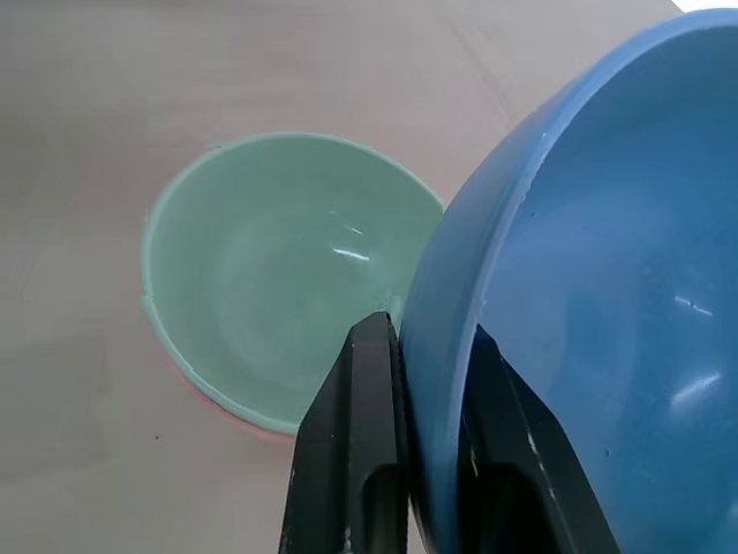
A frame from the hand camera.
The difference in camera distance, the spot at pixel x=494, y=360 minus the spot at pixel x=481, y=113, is -294 mm.
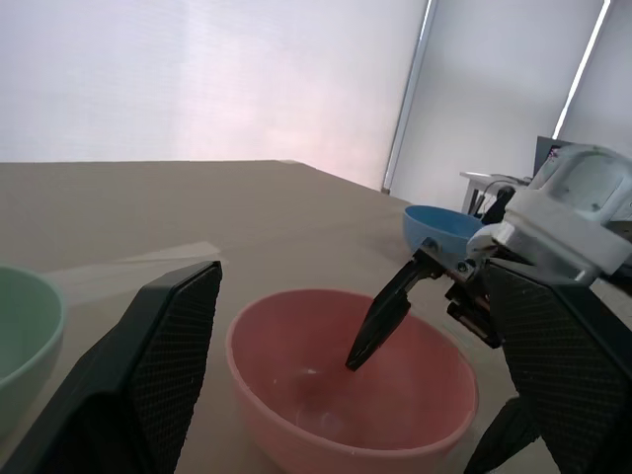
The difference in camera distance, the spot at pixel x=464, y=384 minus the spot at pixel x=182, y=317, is 124 mm.
